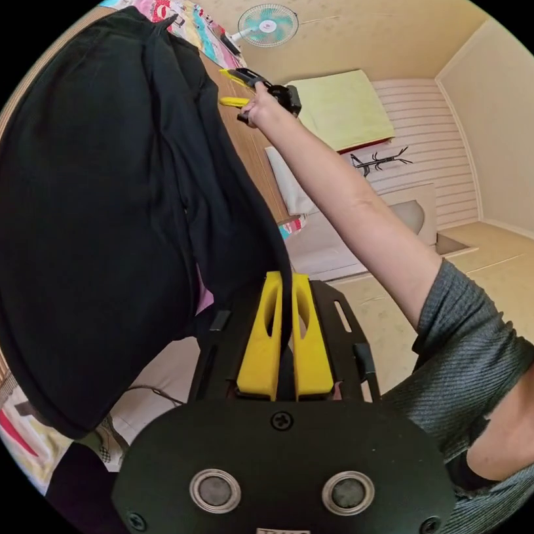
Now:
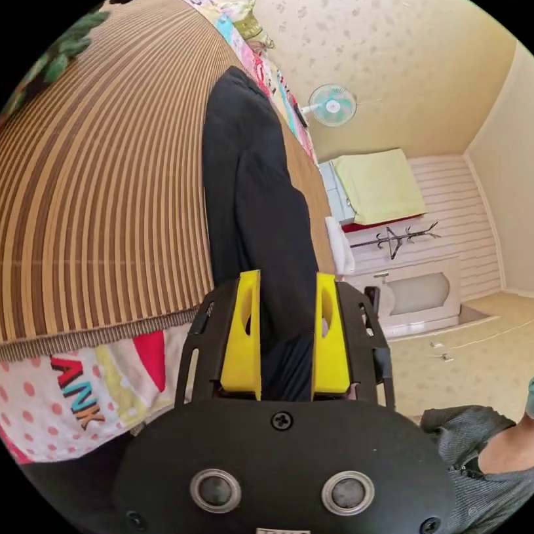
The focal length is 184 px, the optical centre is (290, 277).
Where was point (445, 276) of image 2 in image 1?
[419, 204]
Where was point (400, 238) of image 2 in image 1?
[366, 166]
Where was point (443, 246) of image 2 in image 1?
[415, 172]
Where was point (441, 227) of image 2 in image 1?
[413, 152]
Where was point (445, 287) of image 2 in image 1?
[419, 215]
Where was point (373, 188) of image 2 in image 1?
[331, 112]
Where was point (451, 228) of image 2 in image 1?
[423, 153]
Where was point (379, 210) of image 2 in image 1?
[340, 137]
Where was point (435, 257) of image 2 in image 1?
[407, 184]
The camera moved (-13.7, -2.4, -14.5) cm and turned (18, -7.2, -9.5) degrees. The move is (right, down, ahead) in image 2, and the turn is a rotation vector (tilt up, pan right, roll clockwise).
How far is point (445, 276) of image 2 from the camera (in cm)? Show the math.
In image 1: (419, 204)
Lens distortion: too large to triangulate
Estimated depth ≈ 205.9 cm
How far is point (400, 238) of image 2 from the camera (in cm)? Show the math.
In image 1: (366, 166)
Lens distortion: too large to triangulate
Estimated depth ≈ 219.6 cm
